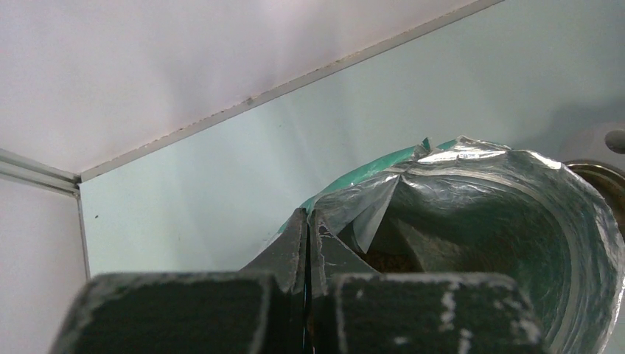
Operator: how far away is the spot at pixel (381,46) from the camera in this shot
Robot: 56.6 cm
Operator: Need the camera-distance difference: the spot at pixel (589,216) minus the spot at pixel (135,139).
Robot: -43.7 cm
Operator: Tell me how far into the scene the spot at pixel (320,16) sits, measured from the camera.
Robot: 47.6 cm
